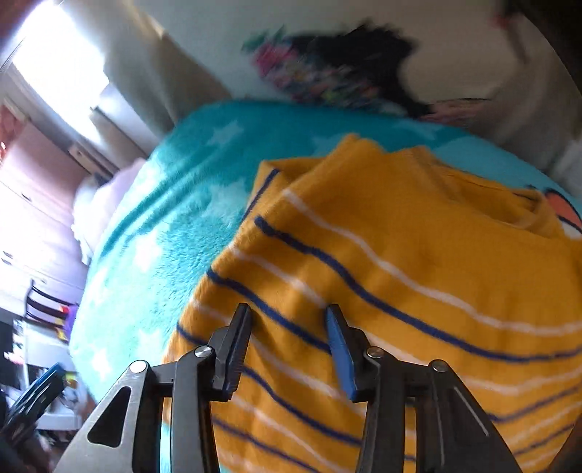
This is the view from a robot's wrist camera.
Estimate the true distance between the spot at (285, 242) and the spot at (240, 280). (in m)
~0.04 meters
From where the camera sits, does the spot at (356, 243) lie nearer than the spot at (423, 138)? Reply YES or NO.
YES
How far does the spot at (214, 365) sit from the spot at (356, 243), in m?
~0.10 meters
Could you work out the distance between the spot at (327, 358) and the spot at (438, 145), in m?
~0.22 meters
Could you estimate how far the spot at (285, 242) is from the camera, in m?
~0.13 meters
